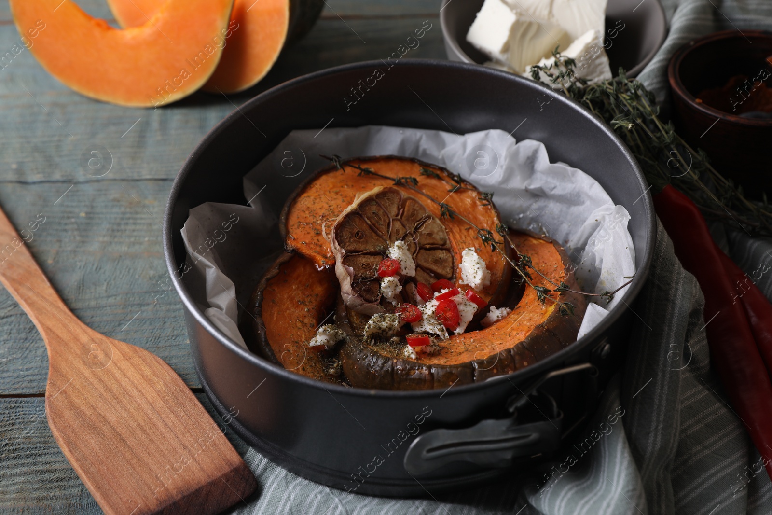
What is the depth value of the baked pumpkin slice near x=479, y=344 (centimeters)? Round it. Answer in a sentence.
The range from the camera to the baked pumpkin slice near x=479, y=344 is 48 cm.
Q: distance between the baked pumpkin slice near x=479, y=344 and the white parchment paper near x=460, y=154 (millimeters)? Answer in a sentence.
Taking depth into account, the baked pumpkin slice near x=479, y=344 and the white parchment paper near x=460, y=154 are 144 mm apart.
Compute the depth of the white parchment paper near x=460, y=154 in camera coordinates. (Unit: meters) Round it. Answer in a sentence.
The estimated depth of the white parchment paper near x=460, y=154 from the camera is 0.59 m.
